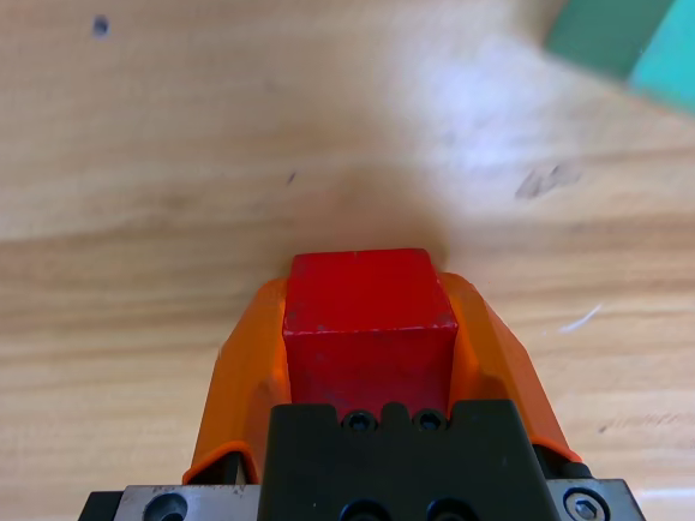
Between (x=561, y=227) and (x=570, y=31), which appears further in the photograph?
(x=561, y=227)

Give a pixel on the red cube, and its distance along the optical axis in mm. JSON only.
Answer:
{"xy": [366, 323], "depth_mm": 111}

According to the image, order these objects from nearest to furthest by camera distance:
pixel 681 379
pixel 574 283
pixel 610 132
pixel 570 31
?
1. pixel 570 31
2. pixel 610 132
3. pixel 574 283
4. pixel 681 379

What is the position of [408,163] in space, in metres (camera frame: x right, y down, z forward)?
(0.017, -0.027, 0.131)

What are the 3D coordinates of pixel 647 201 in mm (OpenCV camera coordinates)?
(86, -17, 137)

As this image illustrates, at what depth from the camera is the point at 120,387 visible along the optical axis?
17.0cm

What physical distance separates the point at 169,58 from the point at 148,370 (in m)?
0.107

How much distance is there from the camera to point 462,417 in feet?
0.253

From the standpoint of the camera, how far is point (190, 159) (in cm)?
12.9

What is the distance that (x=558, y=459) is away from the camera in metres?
0.084

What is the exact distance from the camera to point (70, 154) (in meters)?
0.127

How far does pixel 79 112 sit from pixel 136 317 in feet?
0.219

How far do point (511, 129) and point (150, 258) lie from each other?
0.111 metres

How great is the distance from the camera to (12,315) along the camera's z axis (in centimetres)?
15.3

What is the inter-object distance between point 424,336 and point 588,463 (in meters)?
0.135

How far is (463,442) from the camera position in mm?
72

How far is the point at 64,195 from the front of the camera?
0.133m

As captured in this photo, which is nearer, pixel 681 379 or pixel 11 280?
pixel 11 280
